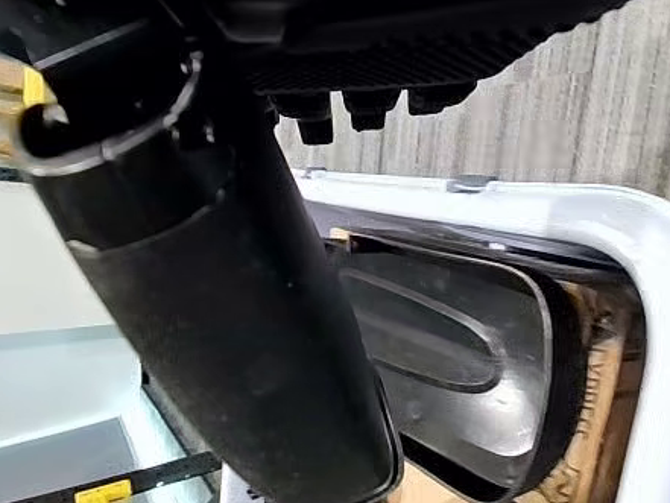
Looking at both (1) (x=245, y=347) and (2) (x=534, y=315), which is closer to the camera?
(1) (x=245, y=347)

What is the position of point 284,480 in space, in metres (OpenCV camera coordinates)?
(-0.011, 0.051, 0.102)

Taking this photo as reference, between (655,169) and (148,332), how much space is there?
710mm

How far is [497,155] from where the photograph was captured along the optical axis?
0.80 m

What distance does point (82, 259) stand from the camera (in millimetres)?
71

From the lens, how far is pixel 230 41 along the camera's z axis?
65mm

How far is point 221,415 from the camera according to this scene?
0.291ft

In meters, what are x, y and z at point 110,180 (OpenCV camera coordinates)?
(-0.031, -0.010, 0.062)

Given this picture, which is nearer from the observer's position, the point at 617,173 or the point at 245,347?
the point at 245,347

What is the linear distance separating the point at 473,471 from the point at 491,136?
641 mm

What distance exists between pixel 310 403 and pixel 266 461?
1.8cm

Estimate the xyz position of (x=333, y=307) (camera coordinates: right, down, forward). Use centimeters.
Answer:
(0.0, 1.1, 9.0)

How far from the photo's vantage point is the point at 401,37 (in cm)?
6.5

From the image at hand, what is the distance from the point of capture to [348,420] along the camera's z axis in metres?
0.10

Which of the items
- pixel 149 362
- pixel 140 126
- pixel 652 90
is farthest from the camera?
pixel 652 90

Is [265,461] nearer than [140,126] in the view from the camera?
No

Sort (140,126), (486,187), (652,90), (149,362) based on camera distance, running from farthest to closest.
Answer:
(652,90)
(486,187)
(149,362)
(140,126)

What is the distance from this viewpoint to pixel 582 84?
68.6cm

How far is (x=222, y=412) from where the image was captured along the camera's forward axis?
0.09m

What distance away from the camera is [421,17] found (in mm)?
61

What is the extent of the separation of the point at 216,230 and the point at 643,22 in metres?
0.76

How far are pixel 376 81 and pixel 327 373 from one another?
0.181ft

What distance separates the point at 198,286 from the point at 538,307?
0.815ft
